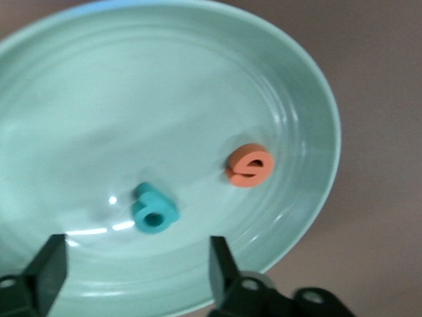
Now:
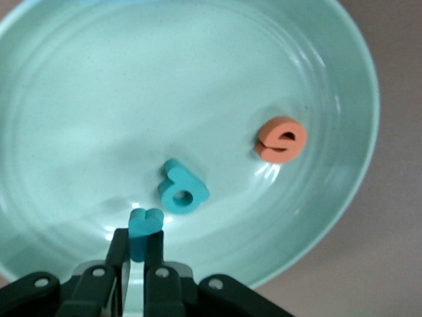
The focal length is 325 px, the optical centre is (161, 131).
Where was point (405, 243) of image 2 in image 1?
[359, 254]
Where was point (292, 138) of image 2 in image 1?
[260, 165]
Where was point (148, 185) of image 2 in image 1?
[121, 204]
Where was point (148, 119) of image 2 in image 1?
[122, 145]
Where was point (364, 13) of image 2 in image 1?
[332, 53]
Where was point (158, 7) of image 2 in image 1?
[135, 42]
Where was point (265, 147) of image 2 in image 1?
[234, 173]
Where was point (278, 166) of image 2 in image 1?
[246, 190]
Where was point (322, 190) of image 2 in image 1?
[286, 212]
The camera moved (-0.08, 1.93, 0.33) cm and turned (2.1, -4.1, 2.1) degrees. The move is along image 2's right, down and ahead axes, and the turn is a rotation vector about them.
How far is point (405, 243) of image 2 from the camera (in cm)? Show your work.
Same point in image 1: (359, 254)
Lens distortion: small
Corrected for the turn = (359, 254) rotated by (-2.1, 4.1, -2.1) degrees = (401, 266)
Disparity in y = 266 - 243 = 23 px
Pixels from centre = 266 - 131 = 135 px
Depth = (focal length · move down - pixels from centre · move ahead) / disparity = (325 · 1.93 - 135 · 0.33) / 23 = (627.25 - 44.55) / 23 = 582.7 / 23 = 25.3 cm
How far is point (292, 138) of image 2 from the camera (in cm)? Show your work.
Same point in image 1: (260, 165)
Lens distortion: small
Corrected for the turn = (260, 165) rotated by (-2.1, 4.1, -2.1) degrees = (288, 174)
Disparity in y = 174 - 138 = 36 px
Pixels from centre = 174 - 131 = 43 px
Depth = (focal length · move down - pixels from centre · move ahead) / disparity = (325 · 1.93 - 43 · 0.33) / 36 = (627.25 - 14.19) / 36 = 613.06 / 36 = 17.0 cm
